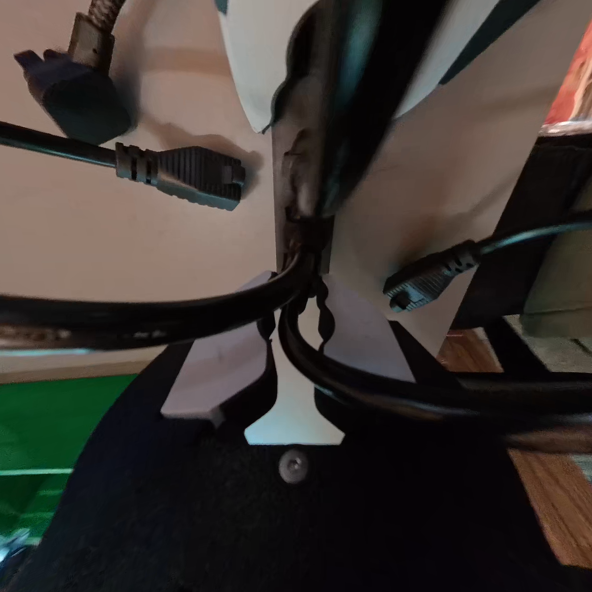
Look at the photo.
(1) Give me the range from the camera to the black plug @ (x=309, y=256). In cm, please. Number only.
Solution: 10.3
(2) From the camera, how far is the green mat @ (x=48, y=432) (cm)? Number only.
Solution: 23.1
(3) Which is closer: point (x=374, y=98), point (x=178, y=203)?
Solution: point (x=374, y=98)
